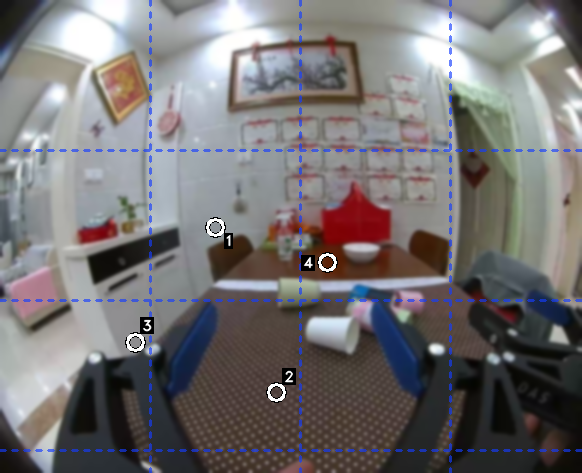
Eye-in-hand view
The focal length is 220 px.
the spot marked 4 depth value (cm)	97
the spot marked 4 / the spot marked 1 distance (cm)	97
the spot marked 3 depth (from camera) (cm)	101
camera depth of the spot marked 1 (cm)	159
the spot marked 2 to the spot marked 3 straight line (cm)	122
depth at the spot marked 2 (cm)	30
